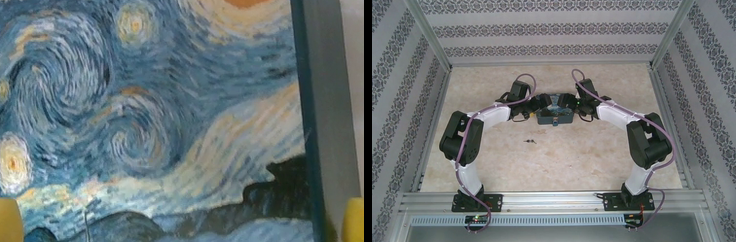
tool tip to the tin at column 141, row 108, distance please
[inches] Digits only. 1.4
